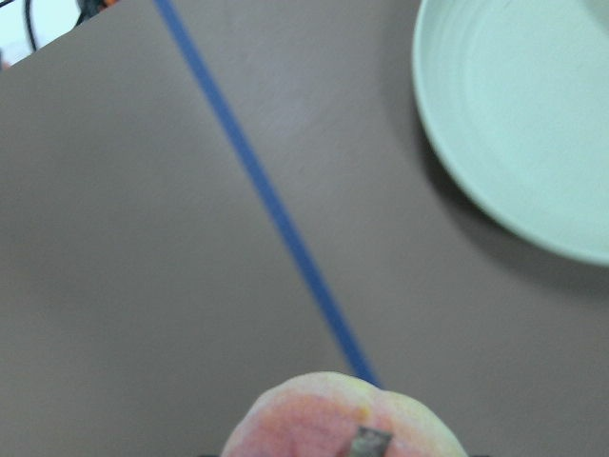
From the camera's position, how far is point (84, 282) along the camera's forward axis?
26.6 centimetres

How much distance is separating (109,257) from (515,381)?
24.6 centimetres

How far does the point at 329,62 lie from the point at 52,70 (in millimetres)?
186

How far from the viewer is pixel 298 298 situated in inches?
10.11

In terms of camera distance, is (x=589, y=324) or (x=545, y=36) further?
(x=545, y=36)

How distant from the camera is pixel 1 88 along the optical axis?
0.29m

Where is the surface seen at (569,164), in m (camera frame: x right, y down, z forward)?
(0.154, -0.036, 0.254)

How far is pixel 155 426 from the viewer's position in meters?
0.25

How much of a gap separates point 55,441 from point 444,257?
0.812 ft

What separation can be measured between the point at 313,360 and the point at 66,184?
7.47 inches

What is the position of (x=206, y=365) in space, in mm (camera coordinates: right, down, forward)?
(-56, 80, 253)

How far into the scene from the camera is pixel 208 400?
0.25 metres

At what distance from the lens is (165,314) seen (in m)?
0.26

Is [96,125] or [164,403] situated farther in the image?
[96,125]

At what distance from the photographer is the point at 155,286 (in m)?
0.26

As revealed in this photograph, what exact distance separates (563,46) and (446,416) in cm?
23.2

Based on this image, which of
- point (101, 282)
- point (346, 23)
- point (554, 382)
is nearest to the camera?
point (554, 382)

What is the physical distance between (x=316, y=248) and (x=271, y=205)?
0.04 m

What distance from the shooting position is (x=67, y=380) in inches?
10.08

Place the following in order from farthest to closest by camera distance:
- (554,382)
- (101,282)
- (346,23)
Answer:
(346,23), (101,282), (554,382)

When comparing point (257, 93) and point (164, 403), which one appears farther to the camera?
point (257, 93)

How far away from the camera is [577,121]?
260 millimetres

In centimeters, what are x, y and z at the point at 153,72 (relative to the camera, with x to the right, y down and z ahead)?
(-10.0, -10.2, 29.0)
